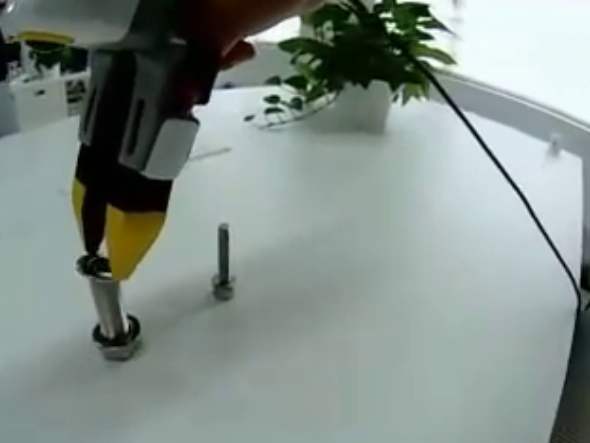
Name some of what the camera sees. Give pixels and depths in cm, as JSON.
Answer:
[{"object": "large upright bolt", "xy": [106, 313], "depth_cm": 22.1}, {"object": "potted plant", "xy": [356, 53], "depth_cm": 87.6}, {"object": "silver washer", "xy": [91, 260], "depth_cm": 21.5}, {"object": "small upright bolt", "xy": [225, 260], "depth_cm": 29.2}]

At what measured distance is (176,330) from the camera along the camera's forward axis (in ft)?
0.86

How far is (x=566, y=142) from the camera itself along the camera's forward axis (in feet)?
6.57

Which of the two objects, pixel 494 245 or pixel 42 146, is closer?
pixel 494 245

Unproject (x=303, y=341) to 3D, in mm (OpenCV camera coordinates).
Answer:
(6, 82, 267)

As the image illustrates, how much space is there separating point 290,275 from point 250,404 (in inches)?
5.62

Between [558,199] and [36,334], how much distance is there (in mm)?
940

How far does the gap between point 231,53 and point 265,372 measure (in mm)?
188

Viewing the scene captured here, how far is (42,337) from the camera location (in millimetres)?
238

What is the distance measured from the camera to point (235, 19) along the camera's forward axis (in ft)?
0.55

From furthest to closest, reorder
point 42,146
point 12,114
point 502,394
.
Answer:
point 12,114, point 42,146, point 502,394

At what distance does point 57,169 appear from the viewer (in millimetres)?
567

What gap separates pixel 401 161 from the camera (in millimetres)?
742

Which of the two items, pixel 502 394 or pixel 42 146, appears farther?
pixel 42 146

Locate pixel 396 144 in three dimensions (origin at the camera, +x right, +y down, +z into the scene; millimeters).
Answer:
(223, -177, 866)

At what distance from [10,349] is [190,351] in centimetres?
13.6

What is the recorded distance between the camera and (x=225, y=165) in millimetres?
597

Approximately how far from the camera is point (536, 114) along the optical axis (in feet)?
6.86
